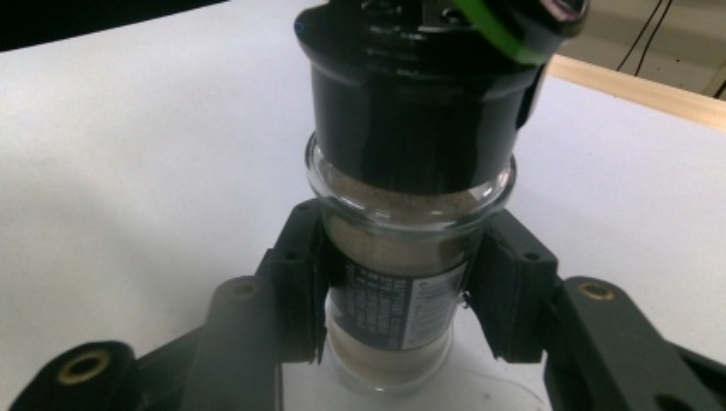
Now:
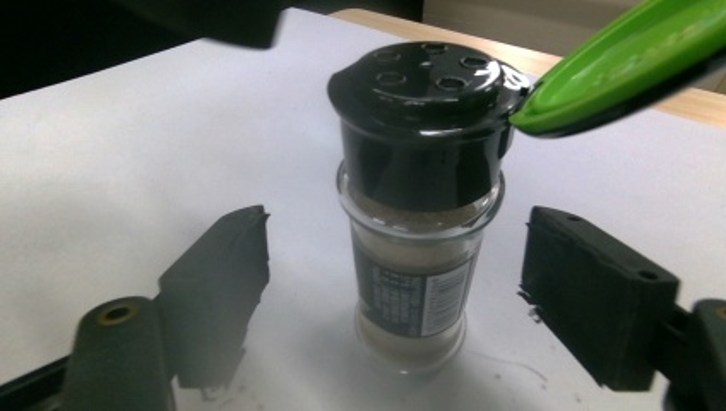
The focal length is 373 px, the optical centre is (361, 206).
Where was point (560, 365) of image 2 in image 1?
hidden
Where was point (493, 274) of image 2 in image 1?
hidden
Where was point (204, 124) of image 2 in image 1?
[173, 100]
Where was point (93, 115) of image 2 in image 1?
[47, 84]
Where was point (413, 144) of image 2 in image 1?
[408, 95]
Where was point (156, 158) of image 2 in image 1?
[114, 133]
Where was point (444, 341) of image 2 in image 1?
[427, 356]
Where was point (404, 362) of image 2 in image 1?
[380, 377]
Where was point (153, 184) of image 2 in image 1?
[107, 161]
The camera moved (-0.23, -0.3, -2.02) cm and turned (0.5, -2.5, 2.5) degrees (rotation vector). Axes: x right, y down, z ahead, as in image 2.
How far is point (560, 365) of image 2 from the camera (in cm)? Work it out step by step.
In image 1: hidden, so can't triangulate
Depth by eye ≈ 13.2 cm
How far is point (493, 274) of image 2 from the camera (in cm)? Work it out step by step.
In image 1: hidden, so can't triangulate
Depth by eye ≈ 16.2 cm
